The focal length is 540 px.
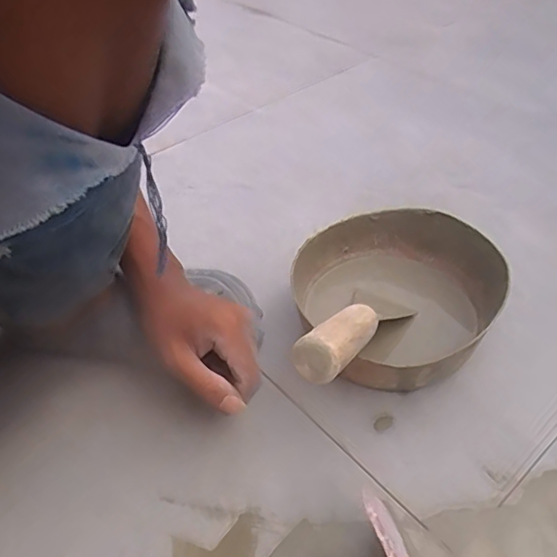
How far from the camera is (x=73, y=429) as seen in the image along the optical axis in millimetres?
452

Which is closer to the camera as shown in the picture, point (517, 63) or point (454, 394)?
point (454, 394)

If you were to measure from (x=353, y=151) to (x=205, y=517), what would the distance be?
521mm

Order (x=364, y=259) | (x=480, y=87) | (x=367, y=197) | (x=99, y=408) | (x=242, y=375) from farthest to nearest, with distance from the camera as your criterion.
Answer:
(x=480, y=87) > (x=367, y=197) > (x=364, y=259) > (x=99, y=408) > (x=242, y=375)

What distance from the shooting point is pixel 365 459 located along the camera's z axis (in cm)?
42.6

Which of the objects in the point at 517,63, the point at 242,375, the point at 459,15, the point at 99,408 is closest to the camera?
the point at 242,375

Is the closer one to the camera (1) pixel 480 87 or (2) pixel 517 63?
(1) pixel 480 87

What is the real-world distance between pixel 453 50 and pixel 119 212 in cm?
84.8

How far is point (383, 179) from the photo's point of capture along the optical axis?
0.694 metres

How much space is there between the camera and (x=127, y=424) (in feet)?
1.483

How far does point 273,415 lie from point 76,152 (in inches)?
11.69

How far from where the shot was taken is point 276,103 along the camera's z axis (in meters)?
0.843

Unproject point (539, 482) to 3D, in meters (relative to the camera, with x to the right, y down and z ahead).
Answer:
(0.199, 0.155, 0.409)

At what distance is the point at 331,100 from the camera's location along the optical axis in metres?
0.853

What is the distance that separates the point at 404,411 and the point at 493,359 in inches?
4.08

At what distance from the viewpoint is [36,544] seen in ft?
1.264

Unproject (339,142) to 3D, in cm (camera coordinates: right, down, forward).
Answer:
(8.7, -19.4, 76.5)

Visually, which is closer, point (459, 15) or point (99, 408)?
point (99, 408)

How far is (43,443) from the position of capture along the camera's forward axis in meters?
0.447

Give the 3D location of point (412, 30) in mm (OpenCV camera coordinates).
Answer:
(261, -484, 1048)

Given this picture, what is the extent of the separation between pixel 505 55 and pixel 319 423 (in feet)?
2.754

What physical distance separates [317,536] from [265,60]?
79.7 centimetres

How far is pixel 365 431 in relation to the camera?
44.5 centimetres
